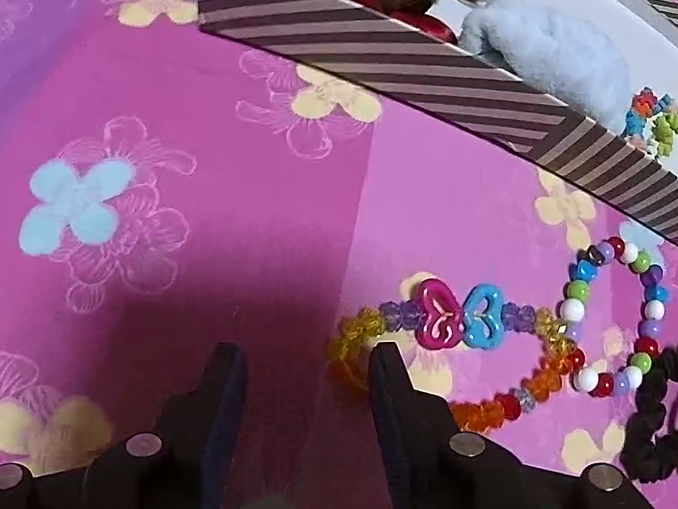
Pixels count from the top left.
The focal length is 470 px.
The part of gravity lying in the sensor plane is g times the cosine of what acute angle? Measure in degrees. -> Roughly 64 degrees
